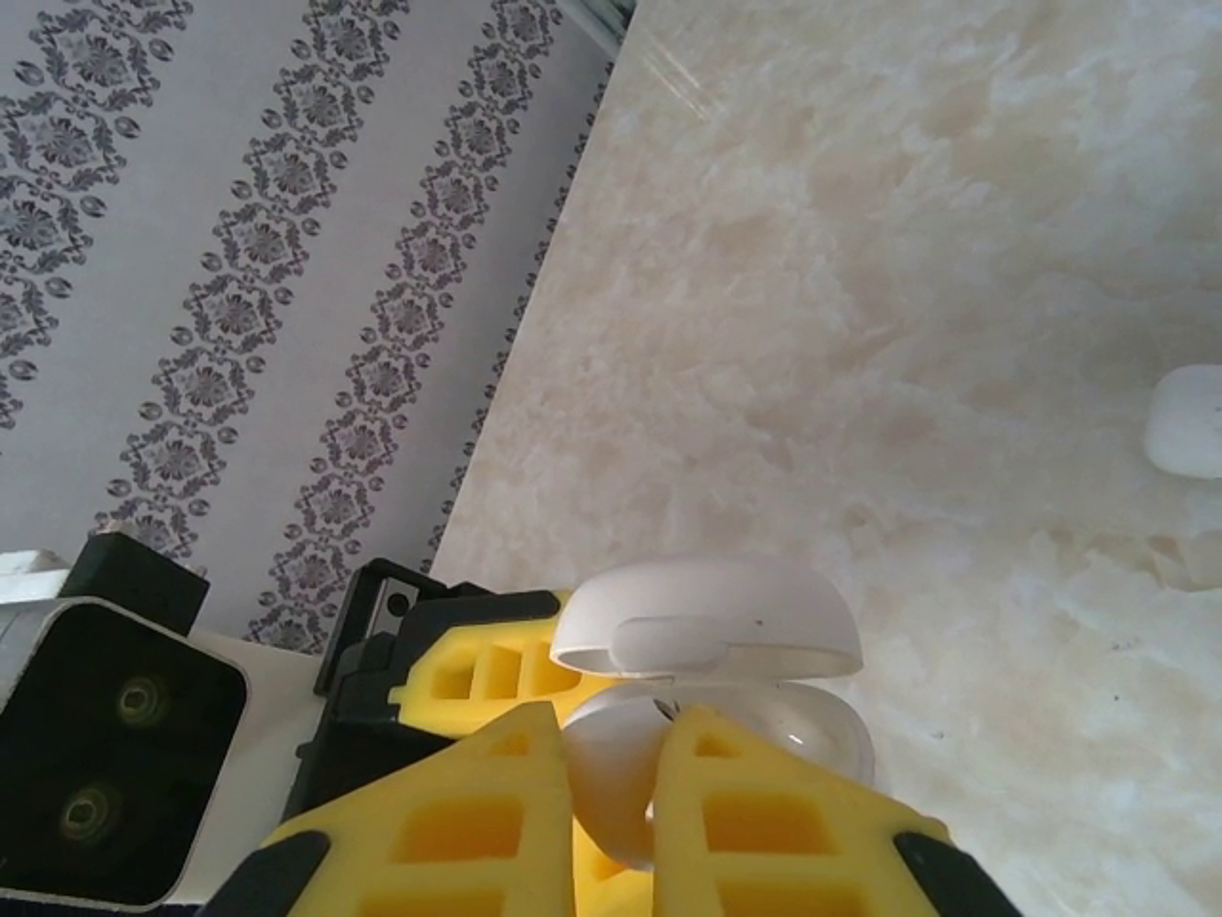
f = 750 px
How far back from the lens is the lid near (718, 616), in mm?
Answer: Roughly 99 millimeters.
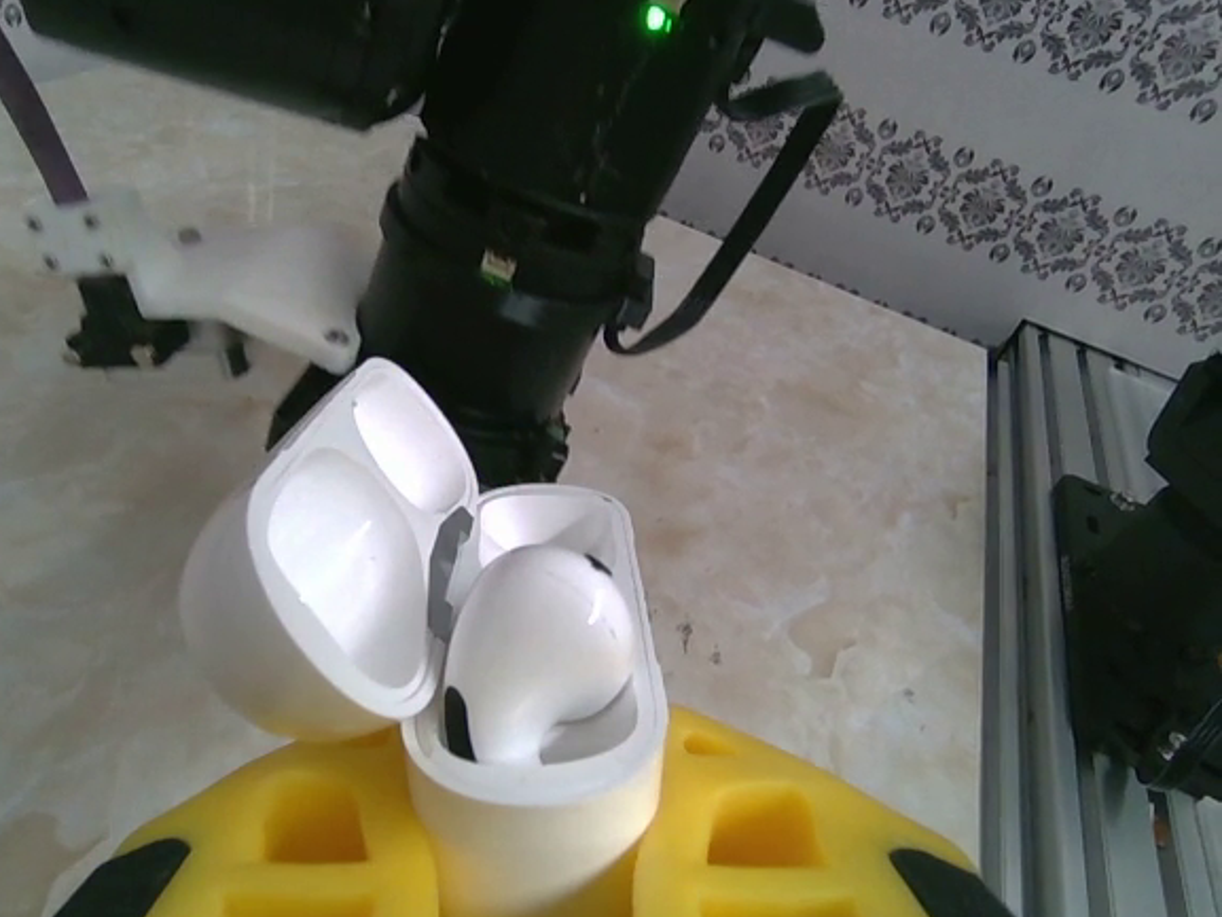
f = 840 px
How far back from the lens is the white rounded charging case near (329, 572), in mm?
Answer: Roughly 65 millimeters.
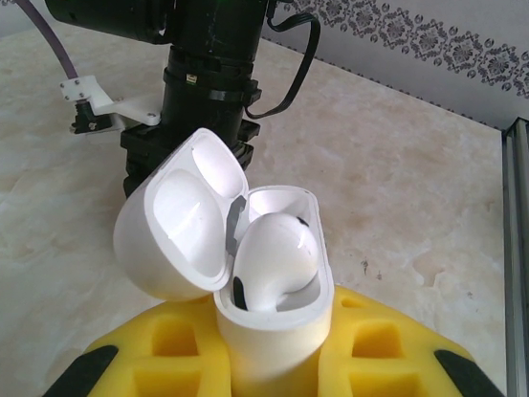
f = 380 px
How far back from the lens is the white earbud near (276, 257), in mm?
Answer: Roughly 64 millimeters.
